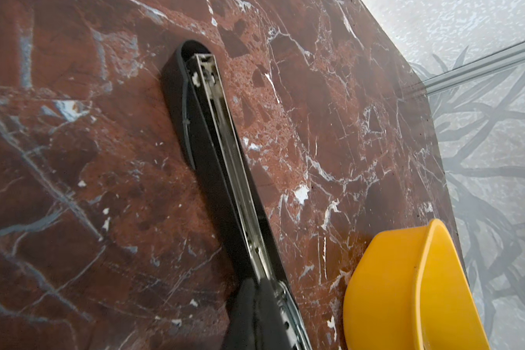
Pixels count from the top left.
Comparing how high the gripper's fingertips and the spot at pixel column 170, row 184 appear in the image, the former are lower.
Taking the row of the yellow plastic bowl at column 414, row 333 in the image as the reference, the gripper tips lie above it.
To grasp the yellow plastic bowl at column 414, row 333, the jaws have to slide right.
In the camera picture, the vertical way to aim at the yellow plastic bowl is down.
